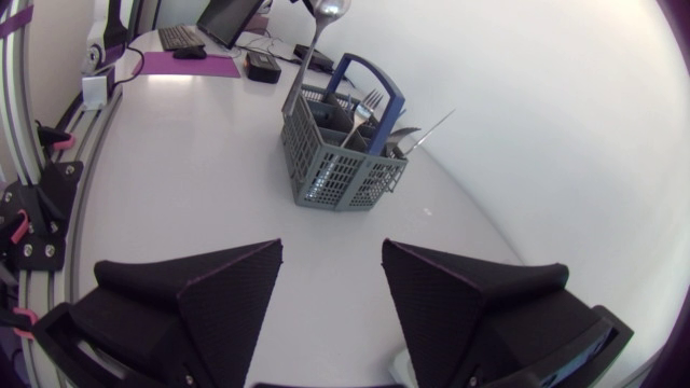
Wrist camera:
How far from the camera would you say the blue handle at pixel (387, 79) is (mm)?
Around 311 mm.
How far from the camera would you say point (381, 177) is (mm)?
Around 373 mm.
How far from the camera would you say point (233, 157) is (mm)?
Around 394 mm.
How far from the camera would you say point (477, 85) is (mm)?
Around 636 mm.
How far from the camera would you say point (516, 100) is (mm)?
Around 538 mm.
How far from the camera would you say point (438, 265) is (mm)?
Around 63 mm.
